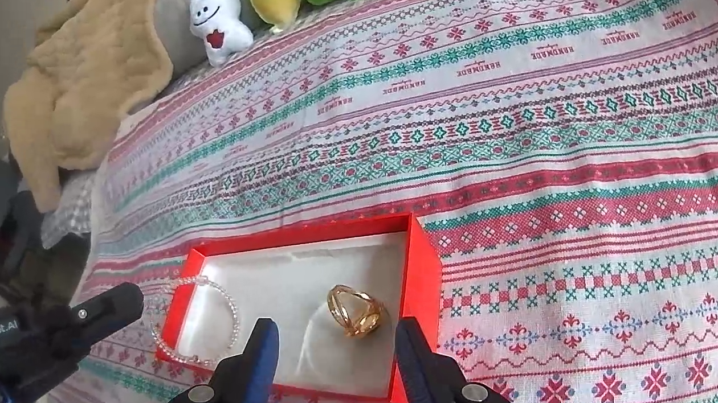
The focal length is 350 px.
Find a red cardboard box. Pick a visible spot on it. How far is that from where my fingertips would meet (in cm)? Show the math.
Where the fingertips would meet: pixel (341, 334), depth ~ 12.9 cm
Red cardboard box: pixel (280, 273), depth ~ 22.3 cm
Ahead = object depth - fingertip depth = 22.3 - 12.9 = 9.4 cm
Right of the fingertips ~ -3.8 cm
Down from the fingertips ~ -1.4 cm
Straight-line distance = sqrt(ahead**2 + right**2 + down**2) = sqrt(9.4**2 + (-3.8)**2 + (-1.4)**2) = 10.2 cm
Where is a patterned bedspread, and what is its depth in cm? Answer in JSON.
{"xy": [578, 116], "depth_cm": 19.9}
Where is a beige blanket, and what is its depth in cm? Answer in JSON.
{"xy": [97, 62], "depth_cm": 71.3}
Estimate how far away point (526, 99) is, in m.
0.232
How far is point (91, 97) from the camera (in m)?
0.743
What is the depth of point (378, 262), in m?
0.187
